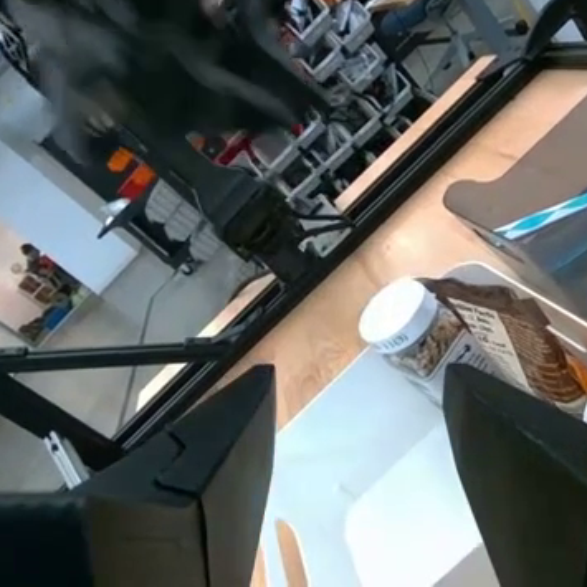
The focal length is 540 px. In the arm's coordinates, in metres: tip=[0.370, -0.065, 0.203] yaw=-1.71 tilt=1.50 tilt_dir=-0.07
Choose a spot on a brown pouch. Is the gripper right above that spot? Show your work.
Brown pouch: at (508, 323)
Spot straight below the gripper: below the image
Error right in the image: about 0.023 m
Error up in the image: about 0.113 m
Image right, in the arm's axes = (cos(yaw), sin(yaw)) = (cos(-1.71), sin(-1.71)) = (-0.139, -0.990)
Image up, in the arm's axes = (-sin(yaw), cos(yaw)) = (0.990, -0.139)
Move = error right * image right + error up * image up = 0.023 * (-0.139, -0.990) + 0.113 * (0.990, -0.139) = (0.109, -0.038) m
New position = tip + move = (0.370, -0.065) + (0.109, -0.038) = (0.479, -0.103) m
Length of the move = sqrt(0.109^2 + (-0.038)^2) = 0.115 m
Lined up (within 0.02 m)? 0.115 >= 0.02, so no
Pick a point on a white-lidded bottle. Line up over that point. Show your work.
White-lidded bottle: at (412, 329)
Spot straight below the gripper: below the image
Error right in the image: about -0.019 m
Error up in the image: about 0.149 m
Image right, in the arm's axes = (cos(yaw), sin(yaw)) = (cos(-1.71), sin(-1.71)) = (-0.139, -0.990)
Image up, in the arm's axes = (-sin(yaw), cos(yaw)) = (0.990, -0.139)
Move = error right * image right + error up * image up = -0.019 * (-0.139, -0.990) + 0.149 * (0.990, -0.139) = (0.150, -0.002) m
New position = tip + move = (0.370, -0.065) + (0.150, -0.002) = (0.520, -0.067) m
Length of the move = sqrt(0.150^2 + (-0.002)^2) = 0.150 m
Lined up already (within 0.02 m)? 0.150 >= 0.02, so no
